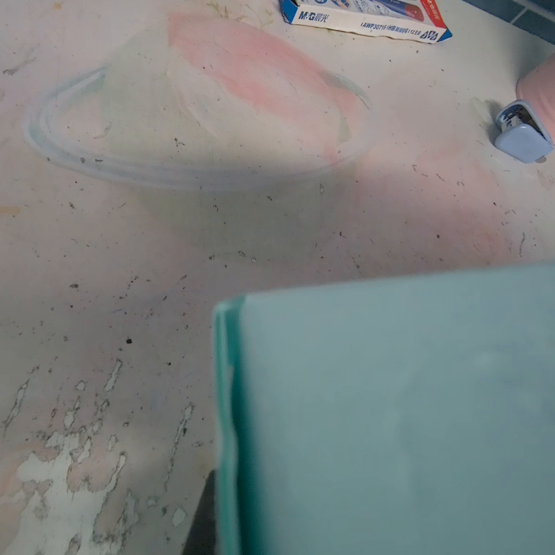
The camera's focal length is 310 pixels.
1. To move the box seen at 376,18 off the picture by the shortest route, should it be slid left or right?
right
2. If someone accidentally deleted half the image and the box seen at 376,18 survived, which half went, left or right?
left
